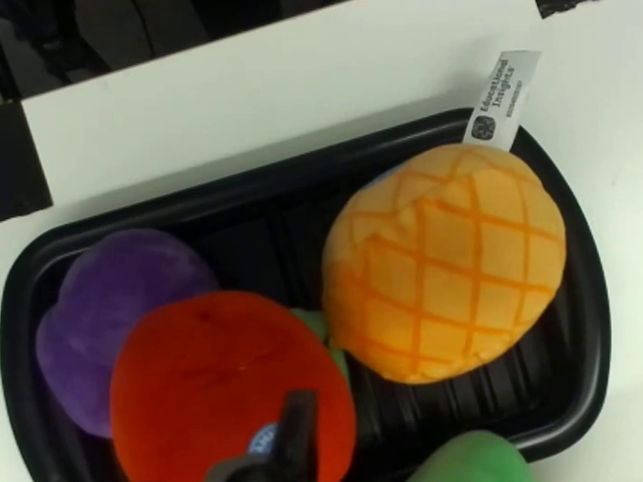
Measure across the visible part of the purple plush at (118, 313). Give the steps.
Real size ≈ 7.7 cm
Opposite edges: (56, 400), (173, 236)
Size in the image = √((173 − 56)² + (400 − 236)²) = 201 px
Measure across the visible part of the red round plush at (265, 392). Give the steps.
Real size ≈ 7.3 cm
Opposite edges: (111, 398), (349, 389)
Size in the image = √((349 − 111)² + (398 − 389)²) = 238 px
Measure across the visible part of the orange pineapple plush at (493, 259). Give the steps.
Real size ≈ 7.2 cm
Opposite edges: (402, 163), (544, 312)
Size in the image = √((544 − 402)² + (312 − 163)²) = 206 px
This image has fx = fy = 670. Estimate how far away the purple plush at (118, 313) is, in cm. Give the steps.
Depth = focal length × real size ÷ size in the image = 670 × 7.7 ÷ 201 = 25.7 cm
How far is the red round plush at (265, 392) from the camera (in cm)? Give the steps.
Depth = focal length × real size ÷ size in the image = 670 × 7.3 ÷ 238 = 20.6 cm
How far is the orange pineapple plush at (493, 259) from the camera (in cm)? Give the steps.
Depth = focal length × real size ÷ size in the image = 670 × 7.2 ÷ 206 = 23.4 cm
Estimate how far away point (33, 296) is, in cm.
27.9
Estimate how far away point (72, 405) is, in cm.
25.5
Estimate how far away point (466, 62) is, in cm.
30.8
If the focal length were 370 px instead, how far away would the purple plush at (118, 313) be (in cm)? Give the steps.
Depth = focal length × real size ÷ size in the image = 370 × 7.7 ÷ 201 = 14.2 cm
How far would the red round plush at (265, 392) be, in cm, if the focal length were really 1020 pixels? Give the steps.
Depth = focal length × real size ÷ size in the image = 1020 × 7.3 ÷ 238 = 31.3 cm
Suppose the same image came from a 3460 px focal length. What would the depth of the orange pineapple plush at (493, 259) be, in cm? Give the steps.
Depth = focal length × real size ÷ size in the image = 3460 × 7.2 ÷ 206 = 120.9 cm
